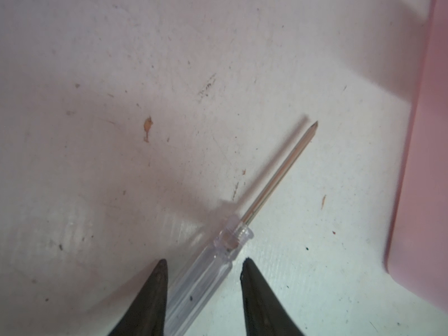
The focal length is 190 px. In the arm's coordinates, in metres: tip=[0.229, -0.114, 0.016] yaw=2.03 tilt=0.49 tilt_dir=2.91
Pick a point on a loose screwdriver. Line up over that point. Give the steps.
Loose screwdriver: pixel (226, 242)
Spot straight below the gripper: (196, 262)
Gap right in the image: about 0.018 m
Gap up in the image: about 0.009 m
Image right, in the arm's axes = (cos(yaw), sin(yaw)) = (cos(2.03), sin(2.03)) = (-0.443, 0.896)
Image up, in the arm's axes = (-sin(yaw), cos(yaw)) = (-0.896, -0.443)
Move = gap right * image right + gap up * image up = 0.018 * (-0.443, 0.896) + 0.009 * (-0.896, -0.443) = (-0.016, 0.012) m
Goal = tip + move = (0.229, -0.114) + (-0.016, 0.012) = (0.213, -0.102) m
Distance to move = sqrt((-0.016)^2 + 0.012^2) = 0.02000 m
Lined up to begin with (within 0.02 m)? 0.02000 >= 0.02, so no
